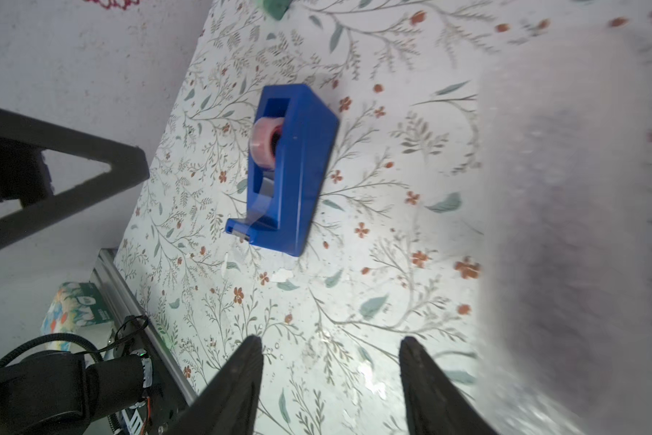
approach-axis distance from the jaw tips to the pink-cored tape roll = 16.2 cm
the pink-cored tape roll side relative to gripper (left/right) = left
